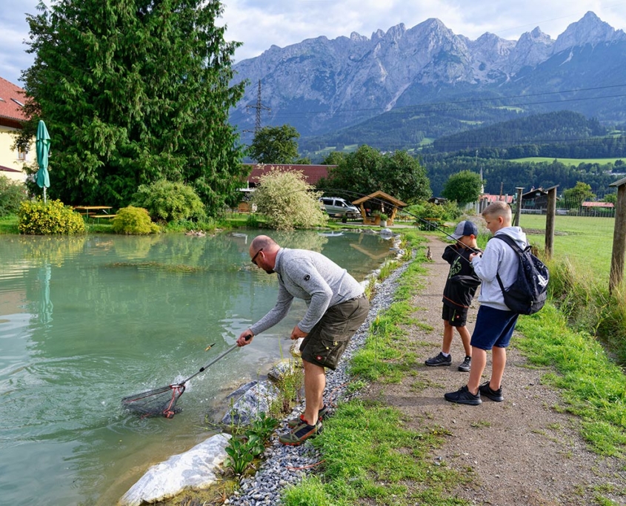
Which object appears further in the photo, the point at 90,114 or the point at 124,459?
the point at 90,114

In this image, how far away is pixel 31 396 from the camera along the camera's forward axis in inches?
191

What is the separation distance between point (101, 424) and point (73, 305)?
17.2 ft

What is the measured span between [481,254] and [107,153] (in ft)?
81.2

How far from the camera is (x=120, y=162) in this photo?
24922 mm

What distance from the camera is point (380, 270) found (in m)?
13.6

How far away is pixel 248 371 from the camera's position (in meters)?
5.86

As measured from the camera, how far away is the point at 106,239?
1956 centimetres

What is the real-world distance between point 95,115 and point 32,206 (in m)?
6.99

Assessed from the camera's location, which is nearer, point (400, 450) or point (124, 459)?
point (400, 450)

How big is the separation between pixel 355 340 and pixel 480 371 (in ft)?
9.11

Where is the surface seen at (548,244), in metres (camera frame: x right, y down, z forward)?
(5.56, -0.20, 10.31)

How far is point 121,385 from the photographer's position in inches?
207

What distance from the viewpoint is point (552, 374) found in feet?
15.3

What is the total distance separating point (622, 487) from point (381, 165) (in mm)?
38044

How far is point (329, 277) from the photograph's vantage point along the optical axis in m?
3.47

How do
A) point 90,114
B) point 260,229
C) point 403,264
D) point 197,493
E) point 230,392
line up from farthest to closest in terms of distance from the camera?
1. point 260,229
2. point 90,114
3. point 403,264
4. point 230,392
5. point 197,493

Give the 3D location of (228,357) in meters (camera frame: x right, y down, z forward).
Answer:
(-1.22, 1.51, 6.29)

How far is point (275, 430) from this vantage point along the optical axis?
155 inches

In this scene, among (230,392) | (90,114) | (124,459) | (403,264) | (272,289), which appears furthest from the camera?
(90,114)

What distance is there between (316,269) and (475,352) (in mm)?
1692

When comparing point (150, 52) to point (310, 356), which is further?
point (150, 52)

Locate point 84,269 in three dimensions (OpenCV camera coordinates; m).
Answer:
(-6.54, 0.48, 12.47)
